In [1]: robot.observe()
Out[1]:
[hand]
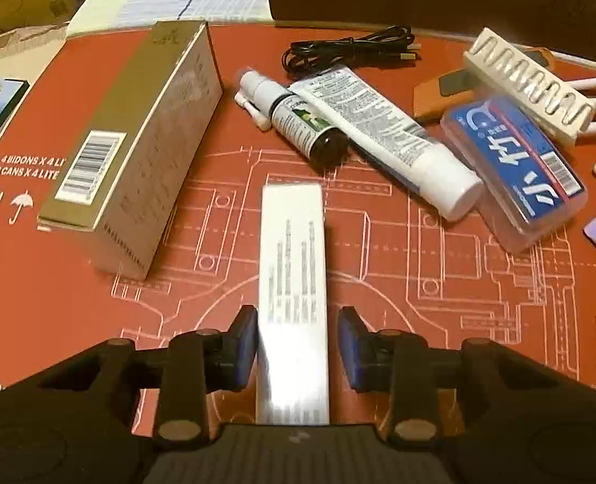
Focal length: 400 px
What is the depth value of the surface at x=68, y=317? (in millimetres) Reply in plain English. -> Depth: 195 mm.
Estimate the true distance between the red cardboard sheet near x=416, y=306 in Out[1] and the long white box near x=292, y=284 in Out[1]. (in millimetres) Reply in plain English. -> Around 72 mm.
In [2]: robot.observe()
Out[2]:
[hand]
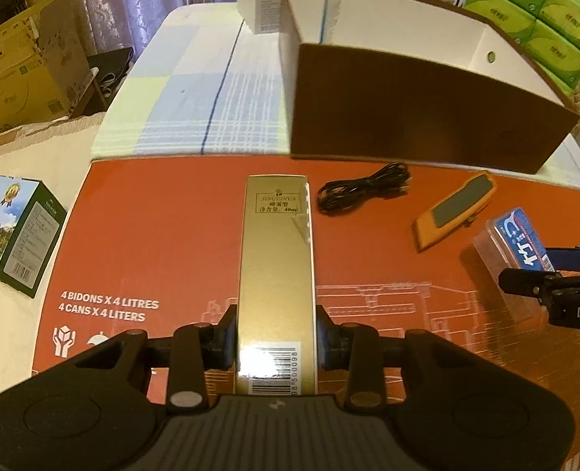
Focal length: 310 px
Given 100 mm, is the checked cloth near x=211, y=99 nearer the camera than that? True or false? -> False
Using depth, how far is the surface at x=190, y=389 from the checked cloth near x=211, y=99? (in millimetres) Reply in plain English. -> About 328 mm, straight-line.
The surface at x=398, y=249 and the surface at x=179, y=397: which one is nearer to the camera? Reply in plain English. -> Looks like the surface at x=179, y=397.
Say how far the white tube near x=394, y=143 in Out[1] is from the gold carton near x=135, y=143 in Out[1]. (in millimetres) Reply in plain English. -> Around 130 mm, point to point.
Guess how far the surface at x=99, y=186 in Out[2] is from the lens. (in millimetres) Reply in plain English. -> The surface at x=99, y=186 in Out[2] sits about 257 mm away.
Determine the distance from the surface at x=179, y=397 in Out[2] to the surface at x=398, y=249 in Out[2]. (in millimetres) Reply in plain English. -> I'd say 221 mm.
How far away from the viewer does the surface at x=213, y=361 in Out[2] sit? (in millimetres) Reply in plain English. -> 98 mm from the camera.
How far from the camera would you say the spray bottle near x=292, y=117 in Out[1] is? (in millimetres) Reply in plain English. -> Around 213 mm.
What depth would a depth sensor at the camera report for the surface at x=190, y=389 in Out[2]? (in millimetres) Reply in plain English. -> Estimated at 63 mm.
